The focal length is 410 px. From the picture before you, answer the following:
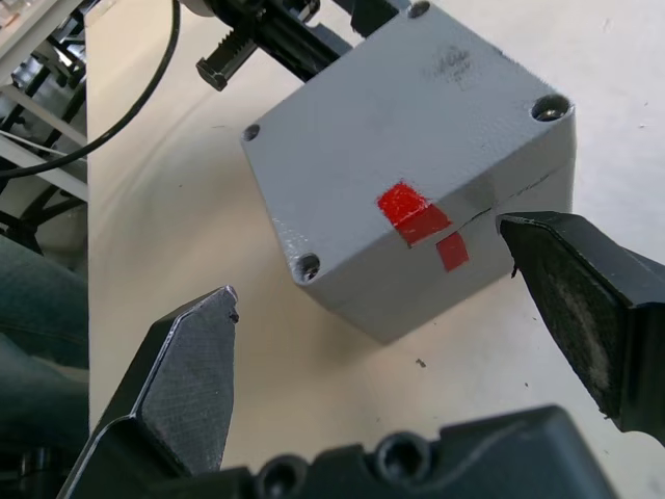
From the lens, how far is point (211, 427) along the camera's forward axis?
3.08 inches

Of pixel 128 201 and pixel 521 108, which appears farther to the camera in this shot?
pixel 128 201

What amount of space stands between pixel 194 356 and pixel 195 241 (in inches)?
6.41

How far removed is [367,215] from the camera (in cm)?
10.6

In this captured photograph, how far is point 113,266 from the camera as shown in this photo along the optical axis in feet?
0.851

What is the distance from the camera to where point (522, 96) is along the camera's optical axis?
0.100 m

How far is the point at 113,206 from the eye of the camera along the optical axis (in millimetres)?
293

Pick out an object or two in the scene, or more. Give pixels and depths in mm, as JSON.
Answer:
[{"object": "lid", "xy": [416, 104], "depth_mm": 115}]

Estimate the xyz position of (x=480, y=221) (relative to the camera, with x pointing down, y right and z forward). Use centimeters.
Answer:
(-0.6, 4.1, 11.2)

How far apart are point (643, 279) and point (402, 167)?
0.060m

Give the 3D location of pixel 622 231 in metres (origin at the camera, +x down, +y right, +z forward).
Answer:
(-0.004, 0.093, 0.129)

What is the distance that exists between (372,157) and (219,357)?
0.215 ft

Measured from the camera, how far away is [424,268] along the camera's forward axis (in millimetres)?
120

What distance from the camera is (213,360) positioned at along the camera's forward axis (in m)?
0.086

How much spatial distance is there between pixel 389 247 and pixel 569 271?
1.73 inches

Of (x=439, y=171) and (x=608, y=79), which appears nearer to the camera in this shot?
(x=439, y=171)

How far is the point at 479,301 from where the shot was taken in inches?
5.69

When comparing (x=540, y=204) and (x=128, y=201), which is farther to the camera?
(x=128, y=201)
